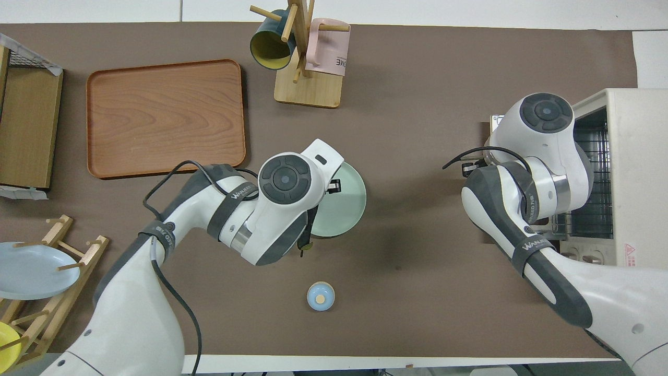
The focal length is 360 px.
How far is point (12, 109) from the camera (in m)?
0.85
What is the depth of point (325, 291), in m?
0.80
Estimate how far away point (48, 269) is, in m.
0.76
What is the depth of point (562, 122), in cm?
49.3
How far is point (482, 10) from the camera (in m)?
0.89
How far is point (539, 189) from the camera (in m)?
0.51
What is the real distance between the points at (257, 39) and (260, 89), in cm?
17.7
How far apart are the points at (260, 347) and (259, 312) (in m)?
0.08
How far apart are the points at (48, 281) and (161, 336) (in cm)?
55.4
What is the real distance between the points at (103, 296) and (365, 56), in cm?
74.4
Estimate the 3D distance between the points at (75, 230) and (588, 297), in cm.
99.6
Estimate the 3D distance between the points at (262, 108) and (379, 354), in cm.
64.1
